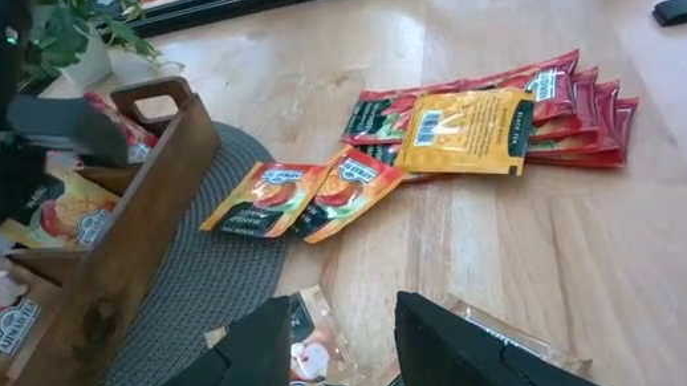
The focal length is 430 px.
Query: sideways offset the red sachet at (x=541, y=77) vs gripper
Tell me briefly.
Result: Close to 0.14 meters to the right.
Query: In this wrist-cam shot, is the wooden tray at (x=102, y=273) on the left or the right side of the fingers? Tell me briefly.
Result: The wooden tray at (x=102, y=273)? left.
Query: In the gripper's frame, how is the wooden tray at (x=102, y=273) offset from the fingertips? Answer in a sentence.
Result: You'd move 0.12 meters to the left, 0.05 meters down and 0.12 meters forward.
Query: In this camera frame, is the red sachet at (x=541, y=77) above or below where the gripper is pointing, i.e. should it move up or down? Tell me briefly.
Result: Move up in the image.
